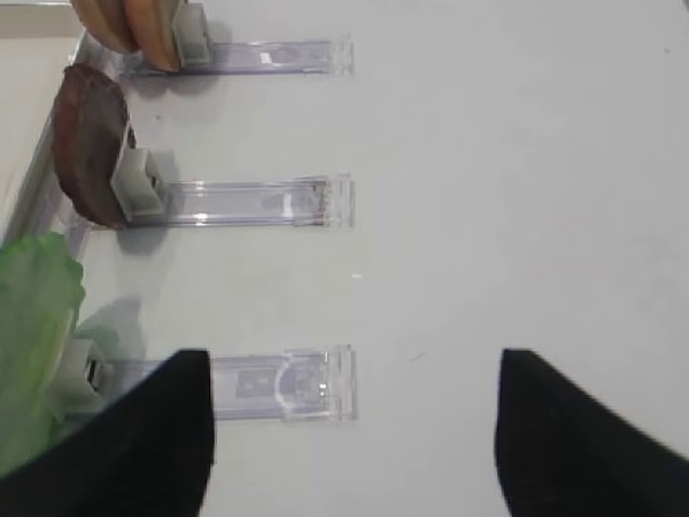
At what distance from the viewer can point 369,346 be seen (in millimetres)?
358

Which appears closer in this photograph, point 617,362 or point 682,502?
point 682,502

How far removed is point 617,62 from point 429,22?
147 millimetres

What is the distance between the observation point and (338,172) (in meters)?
0.43

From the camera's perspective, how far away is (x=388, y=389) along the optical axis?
0.34m

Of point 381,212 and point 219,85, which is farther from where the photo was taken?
point 219,85

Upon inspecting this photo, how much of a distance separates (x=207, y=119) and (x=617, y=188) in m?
0.28

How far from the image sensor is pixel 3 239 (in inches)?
15.43

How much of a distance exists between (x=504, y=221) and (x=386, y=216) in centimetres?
7.3

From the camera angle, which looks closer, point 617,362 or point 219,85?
point 617,362

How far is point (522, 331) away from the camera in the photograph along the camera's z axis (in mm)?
360

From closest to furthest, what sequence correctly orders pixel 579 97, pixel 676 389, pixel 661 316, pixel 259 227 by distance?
pixel 676 389 < pixel 661 316 < pixel 259 227 < pixel 579 97

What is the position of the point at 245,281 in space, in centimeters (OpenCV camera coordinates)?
(-5.8, 1.4, 38.6)

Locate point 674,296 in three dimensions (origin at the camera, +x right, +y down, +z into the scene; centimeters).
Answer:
(18.7, 2.2, 36.9)

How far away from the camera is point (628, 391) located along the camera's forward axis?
33.8cm

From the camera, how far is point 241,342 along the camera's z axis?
1.189 feet

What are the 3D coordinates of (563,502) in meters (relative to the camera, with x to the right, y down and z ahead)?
(0.030, 0.034, 0.090)

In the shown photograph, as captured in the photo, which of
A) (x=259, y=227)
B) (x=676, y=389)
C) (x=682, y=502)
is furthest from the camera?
(x=259, y=227)

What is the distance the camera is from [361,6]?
0.54 meters

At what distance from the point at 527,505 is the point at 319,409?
0.24m

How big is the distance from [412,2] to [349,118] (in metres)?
0.15

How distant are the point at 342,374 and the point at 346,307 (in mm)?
42

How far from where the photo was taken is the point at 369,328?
365mm
